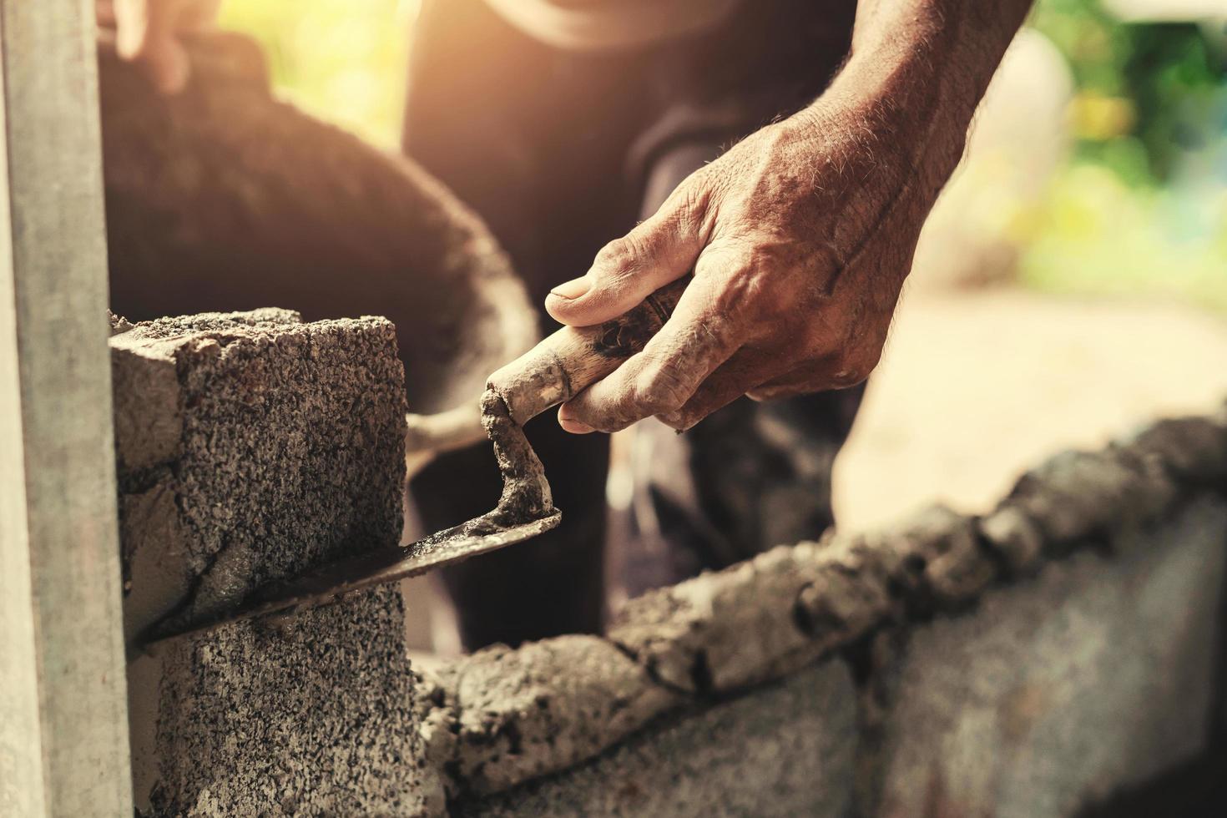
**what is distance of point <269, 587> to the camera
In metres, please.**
0.577 m

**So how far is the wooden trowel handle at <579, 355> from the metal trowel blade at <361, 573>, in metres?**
0.105 m

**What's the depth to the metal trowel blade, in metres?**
0.578 m

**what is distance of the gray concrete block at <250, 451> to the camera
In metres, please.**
0.569 m

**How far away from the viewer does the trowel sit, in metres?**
0.593 m

